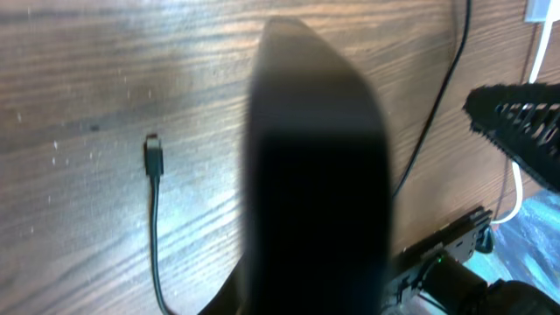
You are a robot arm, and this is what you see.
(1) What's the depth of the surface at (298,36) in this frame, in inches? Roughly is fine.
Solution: Approximately 9 inches
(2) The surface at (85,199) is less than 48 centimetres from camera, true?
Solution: Yes
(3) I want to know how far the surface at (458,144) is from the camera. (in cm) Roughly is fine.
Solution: Approximately 38 centimetres
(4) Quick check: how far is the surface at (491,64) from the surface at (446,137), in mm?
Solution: Approximately 102 millimetres
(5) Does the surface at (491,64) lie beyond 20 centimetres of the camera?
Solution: Yes
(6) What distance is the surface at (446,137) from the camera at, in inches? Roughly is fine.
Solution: Approximately 14 inches
